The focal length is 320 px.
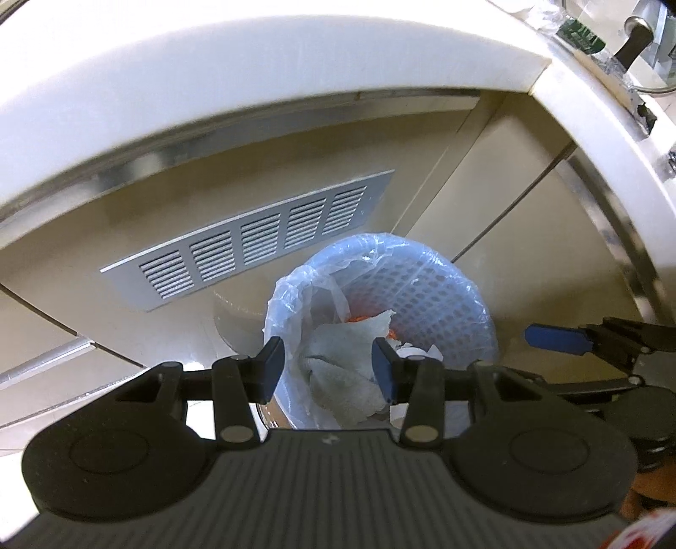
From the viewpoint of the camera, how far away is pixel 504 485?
0.04 meters

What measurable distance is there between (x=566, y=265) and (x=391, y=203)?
182mm

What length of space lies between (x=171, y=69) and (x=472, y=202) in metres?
0.30

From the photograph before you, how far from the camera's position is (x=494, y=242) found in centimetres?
29.4

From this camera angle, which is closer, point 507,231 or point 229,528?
point 229,528

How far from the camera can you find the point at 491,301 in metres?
0.33

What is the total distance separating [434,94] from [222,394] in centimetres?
20.5

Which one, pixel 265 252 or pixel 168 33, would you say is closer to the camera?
pixel 168 33

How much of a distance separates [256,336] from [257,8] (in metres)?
0.39

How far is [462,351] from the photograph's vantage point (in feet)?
1.12

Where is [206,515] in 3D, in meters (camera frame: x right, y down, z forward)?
(-0.020, 0.040, 0.036)

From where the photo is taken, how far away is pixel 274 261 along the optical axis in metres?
0.28

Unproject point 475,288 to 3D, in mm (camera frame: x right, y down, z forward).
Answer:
(166, 24, 331)

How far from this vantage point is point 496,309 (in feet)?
1.05

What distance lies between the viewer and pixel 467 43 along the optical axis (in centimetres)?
11.3

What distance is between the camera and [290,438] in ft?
0.19

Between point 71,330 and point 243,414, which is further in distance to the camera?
point 71,330

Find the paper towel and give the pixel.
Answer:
(342, 375)
